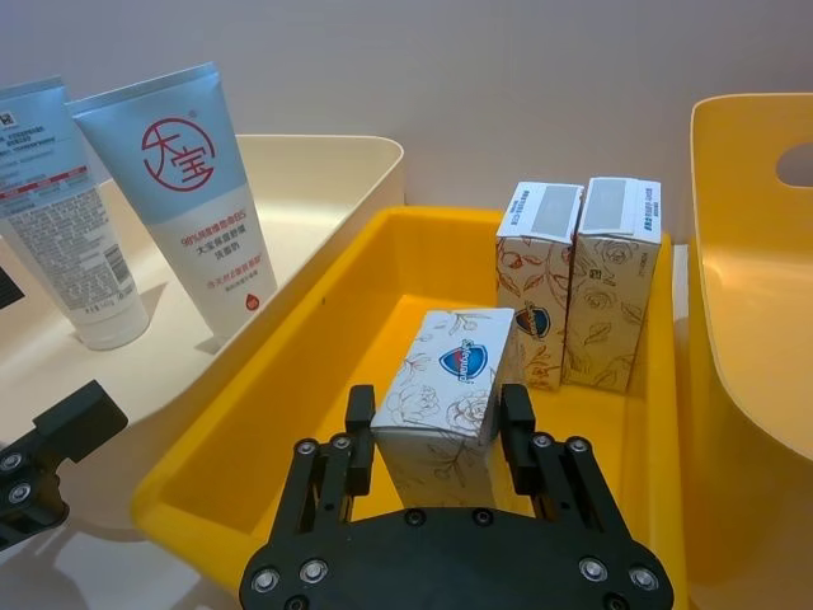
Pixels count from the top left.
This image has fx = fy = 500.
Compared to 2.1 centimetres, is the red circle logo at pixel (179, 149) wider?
yep
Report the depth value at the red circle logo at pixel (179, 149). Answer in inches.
10.5
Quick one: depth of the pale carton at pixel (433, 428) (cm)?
15.4
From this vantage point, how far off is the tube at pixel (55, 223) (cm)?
31.1
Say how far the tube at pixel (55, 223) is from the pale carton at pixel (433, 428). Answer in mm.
292
